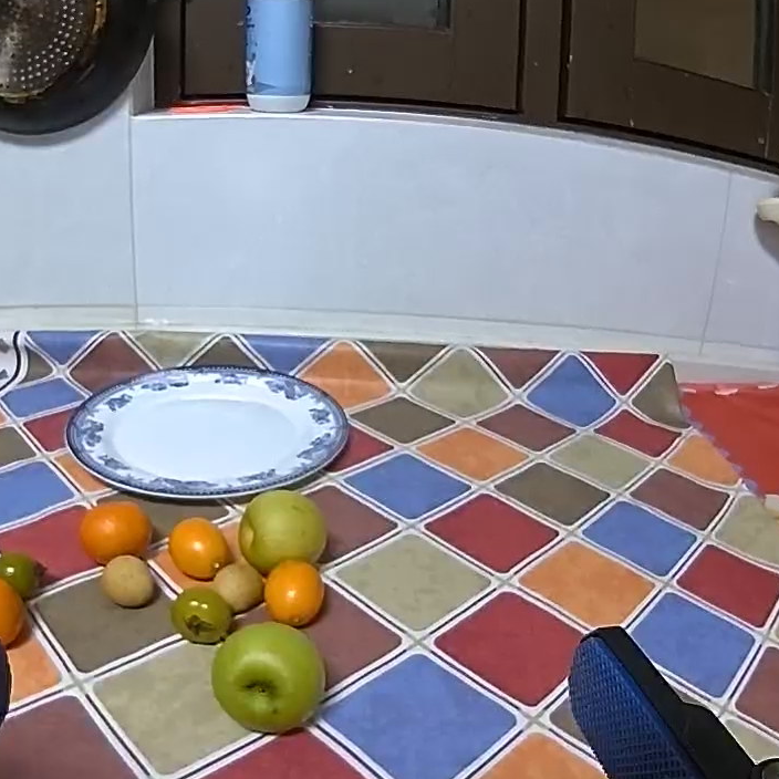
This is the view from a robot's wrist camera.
Drag the round fruits horizontally toward the nearest side edge of the frame. Which of its sides is at the back, left or right? Right.
A vertical line starts at the photo's centre and slides sideways. To cross the round fruits before reaching a side edge, which way should it slide, left or right? Left.
